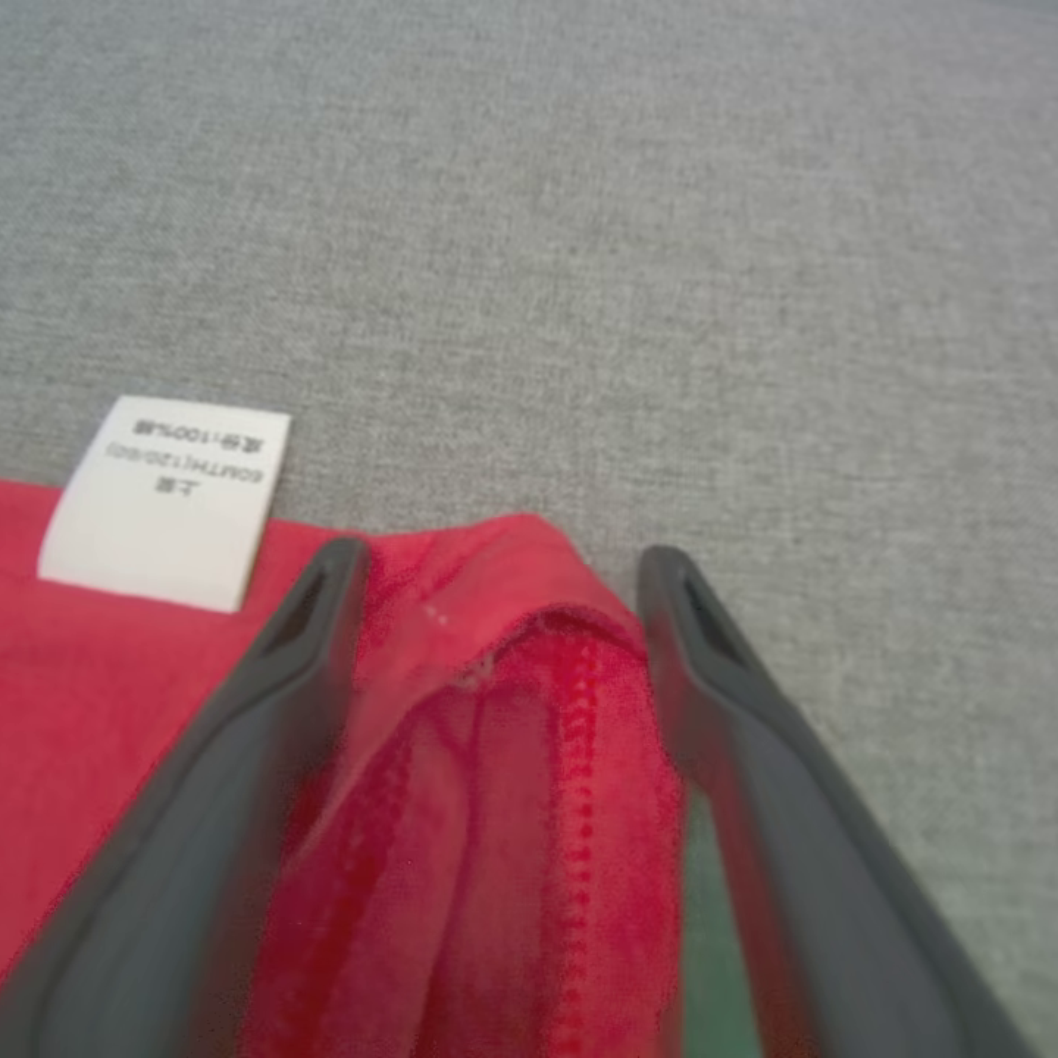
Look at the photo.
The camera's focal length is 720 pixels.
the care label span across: 0.029 m.
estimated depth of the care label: 0.099 m.
